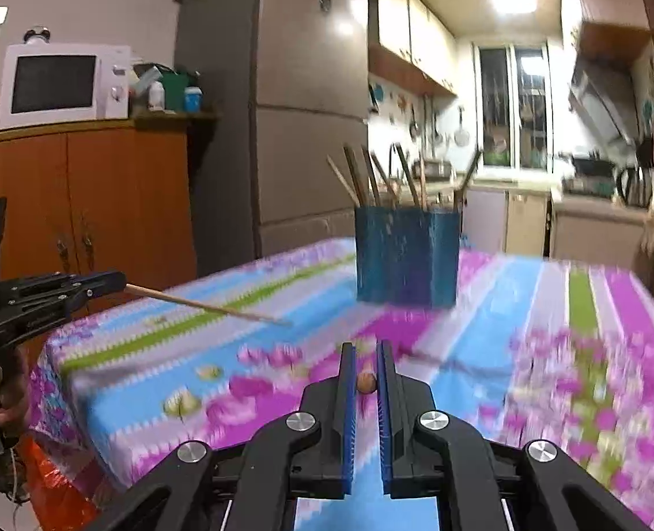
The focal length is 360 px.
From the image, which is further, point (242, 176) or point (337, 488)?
point (242, 176)

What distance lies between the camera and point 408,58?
6.756 feet

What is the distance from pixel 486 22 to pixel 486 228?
195.6cm

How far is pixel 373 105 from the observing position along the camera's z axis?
8.344 ft

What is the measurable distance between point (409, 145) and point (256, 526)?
3.364m

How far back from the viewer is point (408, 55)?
2.051 meters

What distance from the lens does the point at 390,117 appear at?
2789 mm

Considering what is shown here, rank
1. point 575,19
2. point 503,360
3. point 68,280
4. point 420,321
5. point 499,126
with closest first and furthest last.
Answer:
1. point 68,280
2. point 503,360
3. point 420,321
4. point 575,19
5. point 499,126

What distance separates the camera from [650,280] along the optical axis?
42.46 inches

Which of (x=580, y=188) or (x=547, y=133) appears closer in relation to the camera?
(x=580, y=188)

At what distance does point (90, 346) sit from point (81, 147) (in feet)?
2.219

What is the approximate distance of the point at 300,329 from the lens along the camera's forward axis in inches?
17.06

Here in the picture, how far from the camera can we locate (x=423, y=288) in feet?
1.513

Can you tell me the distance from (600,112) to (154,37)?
258.2 cm

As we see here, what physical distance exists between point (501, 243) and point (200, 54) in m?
2.700

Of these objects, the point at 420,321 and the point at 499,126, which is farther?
the point at 499,126

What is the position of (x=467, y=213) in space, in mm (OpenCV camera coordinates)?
(1227, -458, 2927)

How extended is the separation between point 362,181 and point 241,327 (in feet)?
0.811

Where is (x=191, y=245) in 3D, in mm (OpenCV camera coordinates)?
(-451, -66, 1122)

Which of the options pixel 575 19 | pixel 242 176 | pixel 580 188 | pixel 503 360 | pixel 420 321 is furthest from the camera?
pixel 580 188

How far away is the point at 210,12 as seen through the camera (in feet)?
3.347

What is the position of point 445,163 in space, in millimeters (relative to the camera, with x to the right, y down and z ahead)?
(1068, -933, 3032)

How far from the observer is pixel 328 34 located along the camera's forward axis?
106.5 cm
